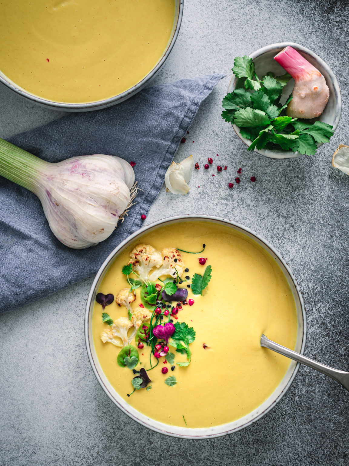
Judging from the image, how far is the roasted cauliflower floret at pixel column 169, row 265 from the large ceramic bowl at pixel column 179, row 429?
12.1 cm
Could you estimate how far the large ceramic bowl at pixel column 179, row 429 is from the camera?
36.6 cm
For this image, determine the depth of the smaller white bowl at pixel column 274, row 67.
37.8 cm
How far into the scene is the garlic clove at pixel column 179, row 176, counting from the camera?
39.1 cm
